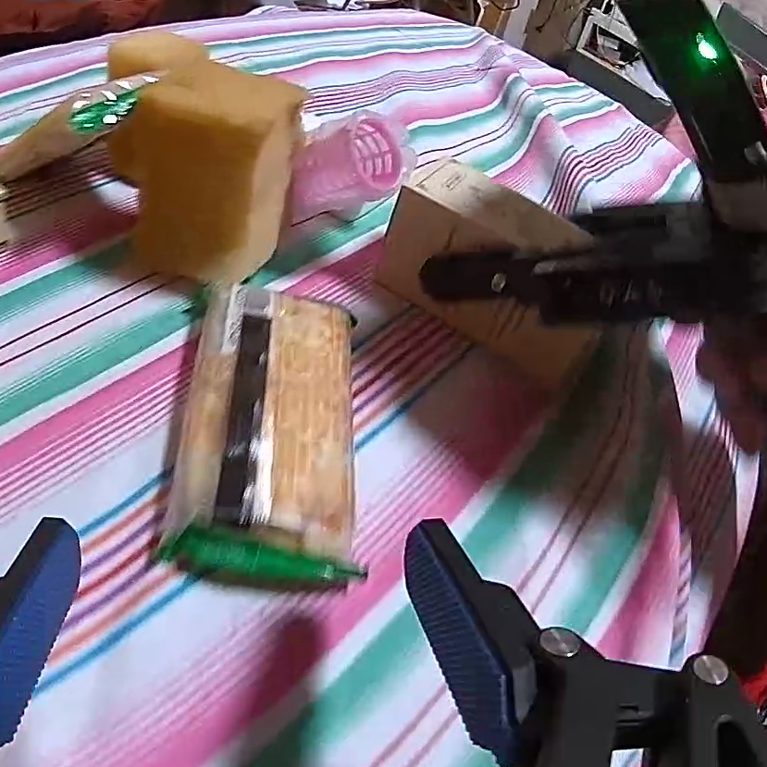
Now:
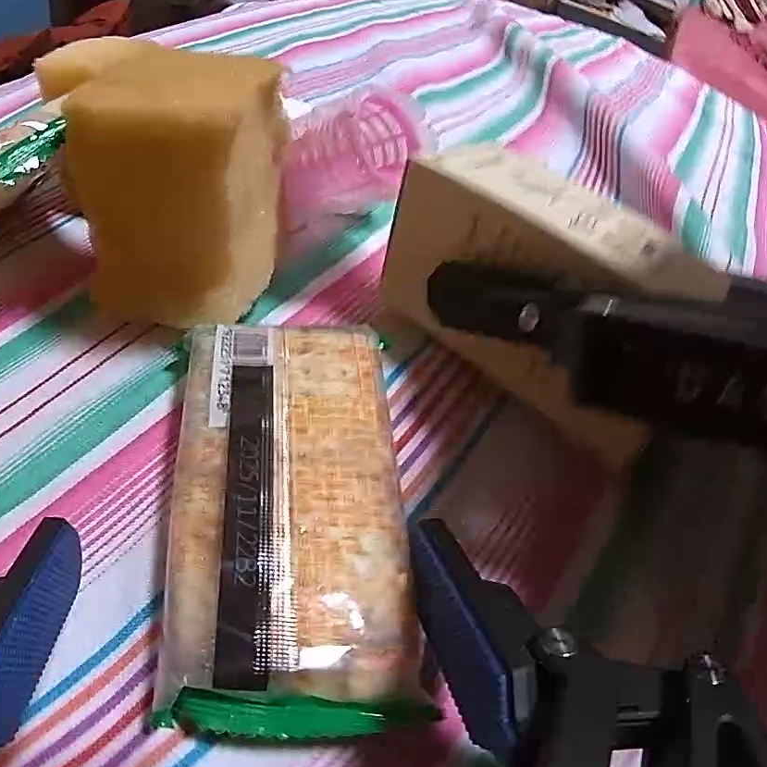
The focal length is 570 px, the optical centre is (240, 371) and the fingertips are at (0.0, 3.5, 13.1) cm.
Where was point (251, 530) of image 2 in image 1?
[246, 426]
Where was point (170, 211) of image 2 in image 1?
[213, 191]
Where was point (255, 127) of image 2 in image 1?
[281, 135]
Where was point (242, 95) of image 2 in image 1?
[275, 109]
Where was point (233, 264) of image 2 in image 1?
[247, 238]
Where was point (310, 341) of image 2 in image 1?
[300, 307]
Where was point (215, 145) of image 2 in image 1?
[248, 144]
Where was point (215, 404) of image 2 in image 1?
[227, 338]
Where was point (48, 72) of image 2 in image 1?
[117, 54]
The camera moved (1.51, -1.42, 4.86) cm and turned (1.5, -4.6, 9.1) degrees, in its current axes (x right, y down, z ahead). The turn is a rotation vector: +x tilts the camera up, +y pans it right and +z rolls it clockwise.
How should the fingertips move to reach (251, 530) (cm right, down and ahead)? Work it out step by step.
Match in image 1: (246, 426)
Lens distortion: small
With the camera's turn undone = (246, 426) rotated by (-1.5, 4.6, -9.1) degrees = (302, 436)
Parallax in y = 436 - 530 = -94 px
Pixels from centre = 436 - 371 = 65 px
Depth = (focal length * move down - pixels from centre * move ahead) / parallax = (570 * (-1.42) - 65 * 4.86) / (-94) = (-809.4 - 315.9) / (-94) = -1125.3 / (-94) = 12.0 cm
Right of the camera = (x - centre x) * depth / focal length = (251 - 240) * 12.0 / 570 = 0.2 cm
Down from the camera = (y - centre y) * depth / focal length = (530 - 371) * 12.0 / 570 = 3.3 cm
Offset = (right, down, depth) - fingertips = (0.2, 3.3, 12.0) - (0.0, 3.5, 13.1) = (0.2, -0.2, -1.1) cm
Would closing now pinch that exact spot? yes
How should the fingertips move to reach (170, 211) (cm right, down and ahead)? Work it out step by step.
Match in image 1: (213, 191)
Lens distortion: small
With the camera's turn undone = (213, 191) rotated by (-1.5, 4.6, -9.1) degrees = (232, 210)
Parallax in x = 232 - 170 = 62 px
Pixels from centre = 232 - 240 = -8 px
Depth = (focal length * move right - pixels from centre * move ahead) / parallax = (570 * 1.51 - (-8) * 4.86) / 62 = (860.7 - (-38.88)) / 62 = 899.58 / 62 = 14.5 cm
Right of the camera = (x - centre x) * depth / focal length = (170 - 240) * 14.5 / 570 = -1.8 cm
Down from the camera = (y - centre y) * depth / focal length = (211 - 371) * 14.5 / 570 = -4.1 cm
Offset = (right, down, depth) - fingertips = (-1.8, -4.1, 14.5) - (0.0, 3.5, 13.1) = (-1.8, -7.6, 1.4) cm
Would closing now pinch that exact spot? no
